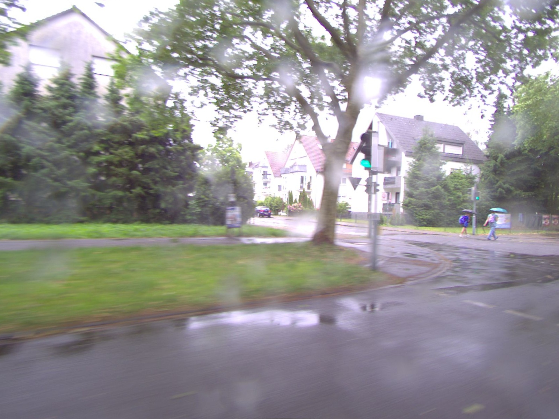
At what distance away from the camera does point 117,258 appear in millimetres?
7566

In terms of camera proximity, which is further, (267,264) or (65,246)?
(65,246)

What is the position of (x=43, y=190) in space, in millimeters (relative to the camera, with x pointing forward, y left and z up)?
(19804, 13351, 1028)

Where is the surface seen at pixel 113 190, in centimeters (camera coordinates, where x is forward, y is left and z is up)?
(2067, 983, 109)

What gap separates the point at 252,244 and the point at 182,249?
2082 mm

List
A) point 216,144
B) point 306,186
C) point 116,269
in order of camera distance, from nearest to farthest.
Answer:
1. point 116,269
2. point 216,144
3. point 306,186

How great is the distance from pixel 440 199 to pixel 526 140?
8.72 metres

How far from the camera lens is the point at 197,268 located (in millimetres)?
6818

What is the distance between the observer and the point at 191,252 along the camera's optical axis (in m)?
8.52

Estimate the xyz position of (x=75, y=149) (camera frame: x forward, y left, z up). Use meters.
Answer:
(20.62, 12.05, 3.40)

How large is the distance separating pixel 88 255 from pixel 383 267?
22.2ft

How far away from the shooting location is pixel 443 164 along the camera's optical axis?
3806 centimetres

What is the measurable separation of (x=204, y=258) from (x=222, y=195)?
1479 cm

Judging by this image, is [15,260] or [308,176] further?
[308,176]

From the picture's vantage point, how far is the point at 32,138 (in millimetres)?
19572

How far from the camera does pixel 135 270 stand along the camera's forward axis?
6420 millimetres

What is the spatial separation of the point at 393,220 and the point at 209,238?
23781mm

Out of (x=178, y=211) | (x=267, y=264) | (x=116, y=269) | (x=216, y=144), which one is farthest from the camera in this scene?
(x=216, y=144)

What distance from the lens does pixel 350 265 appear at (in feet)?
24.4

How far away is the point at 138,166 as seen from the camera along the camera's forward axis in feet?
74.3

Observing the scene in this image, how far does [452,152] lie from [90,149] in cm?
3597

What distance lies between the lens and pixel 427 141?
106ft

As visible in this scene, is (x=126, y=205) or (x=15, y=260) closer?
(x=15, y=260)
